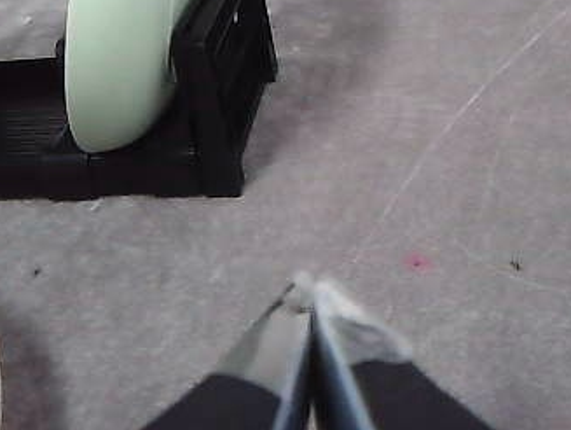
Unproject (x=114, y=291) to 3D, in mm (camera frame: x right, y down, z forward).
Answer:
(-69, 30, 323)

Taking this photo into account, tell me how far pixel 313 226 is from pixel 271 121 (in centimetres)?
9.2

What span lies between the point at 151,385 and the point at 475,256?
130 mm

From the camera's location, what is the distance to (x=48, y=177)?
14.66 inches

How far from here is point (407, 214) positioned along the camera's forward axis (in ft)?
1.089

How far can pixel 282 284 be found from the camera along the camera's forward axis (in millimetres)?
312

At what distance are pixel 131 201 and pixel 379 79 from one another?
15.0cm

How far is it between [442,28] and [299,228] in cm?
18.9

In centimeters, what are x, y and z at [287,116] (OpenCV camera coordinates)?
(0.1, -5.2, 40.8)

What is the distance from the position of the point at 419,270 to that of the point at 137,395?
113 millimetres

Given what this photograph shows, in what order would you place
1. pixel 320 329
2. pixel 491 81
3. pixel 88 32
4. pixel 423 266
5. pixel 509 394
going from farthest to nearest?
pixel 491 81 > pixel 423 266 > pixel 88 32 > pixel 509 394 > pixel 320 329

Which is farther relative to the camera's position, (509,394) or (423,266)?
(423,266)

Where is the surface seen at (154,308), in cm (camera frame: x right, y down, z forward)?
(-5.1, 3.6, 31.3)

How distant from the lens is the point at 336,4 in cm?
50.8

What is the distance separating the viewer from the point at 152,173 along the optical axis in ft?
1.189

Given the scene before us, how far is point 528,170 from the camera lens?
13.40 inches

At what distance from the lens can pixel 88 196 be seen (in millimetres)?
375

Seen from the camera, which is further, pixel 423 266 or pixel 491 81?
pixel 491 81

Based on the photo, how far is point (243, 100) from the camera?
1.286ft

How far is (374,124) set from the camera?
389mm

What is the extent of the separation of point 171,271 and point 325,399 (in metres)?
0.223

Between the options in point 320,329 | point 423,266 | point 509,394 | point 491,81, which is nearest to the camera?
point 320,329
